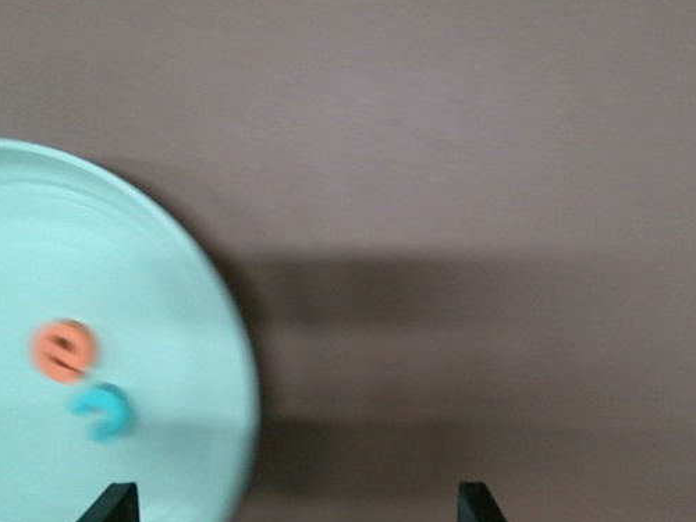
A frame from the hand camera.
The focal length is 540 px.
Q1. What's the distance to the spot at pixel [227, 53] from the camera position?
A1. Close to 8.5in.

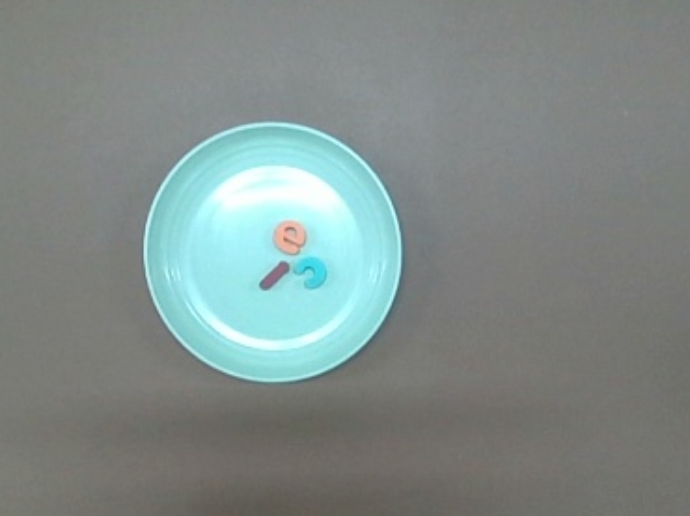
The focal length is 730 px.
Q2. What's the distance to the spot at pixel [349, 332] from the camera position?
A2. Close to 22.3in.

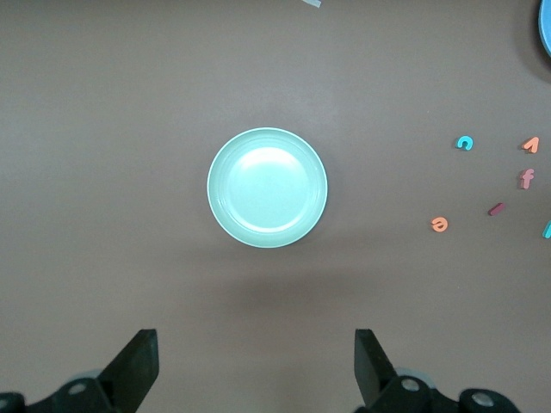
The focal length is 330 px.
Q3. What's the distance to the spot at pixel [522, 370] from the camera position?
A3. Close to 23.6in.

